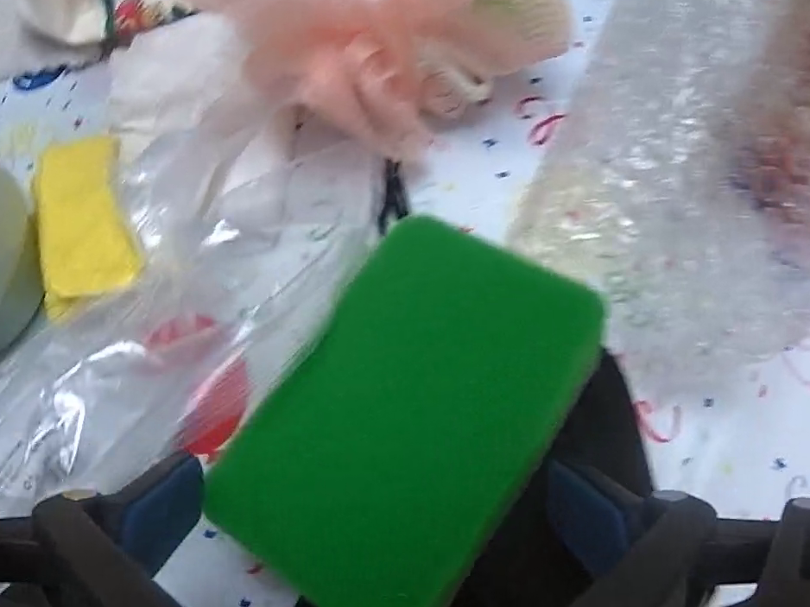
Calling sorted(objects, key=lambda o: o.y) on pixel coordinates with y pointing down, which is last, the yellow sponge at pixel (91, 256) or the green sponge at pixel (374, 474)?
A. the yellow sponge B. the green sponge
Answer:
B
If the green sponge at pixel (374, 474) and the yellow sponge at pixel (91, 256) traded places, would the yellow sponge at pixel (91, 256) then be on the left or right of the green sponge at pixel (374, 474) in the photo?
A. left B. right
Answer:
B
